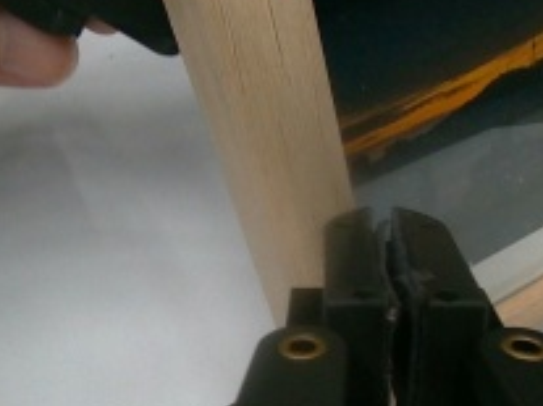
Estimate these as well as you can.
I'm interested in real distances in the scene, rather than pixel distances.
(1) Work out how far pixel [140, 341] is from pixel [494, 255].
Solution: ~0.102 meters
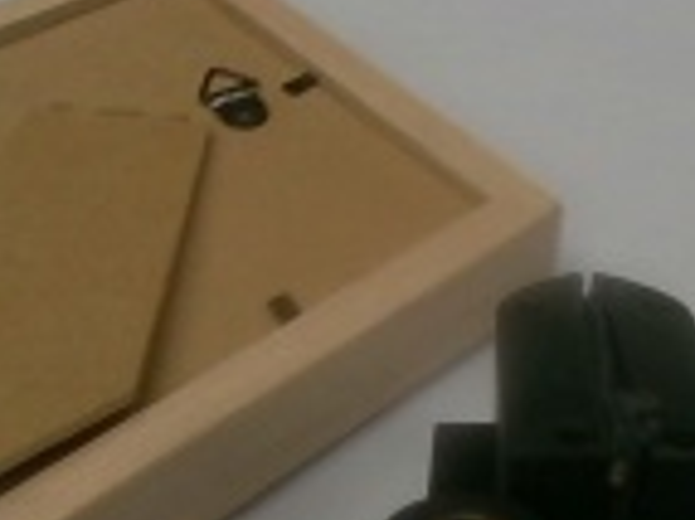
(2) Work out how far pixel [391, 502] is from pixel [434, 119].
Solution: ~0.074 meters
